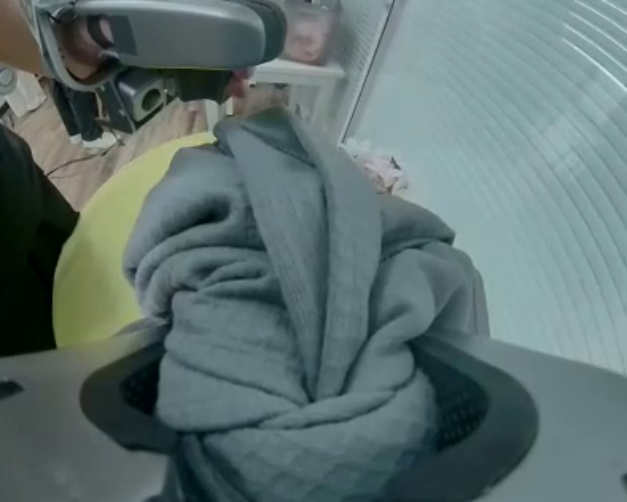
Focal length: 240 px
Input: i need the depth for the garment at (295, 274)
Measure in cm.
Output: Close to 8.2 cm.
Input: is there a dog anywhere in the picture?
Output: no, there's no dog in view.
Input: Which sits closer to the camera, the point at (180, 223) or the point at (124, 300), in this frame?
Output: The point at (180, 223) is closer to the camera.
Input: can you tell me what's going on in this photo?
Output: a bunched-up grey cloth is right in front of the gripper, with a yellow round surface behind it, another grey device at the top left and a pale ribbed panel on the right.
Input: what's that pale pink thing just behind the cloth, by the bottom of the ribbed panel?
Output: looks like a flower
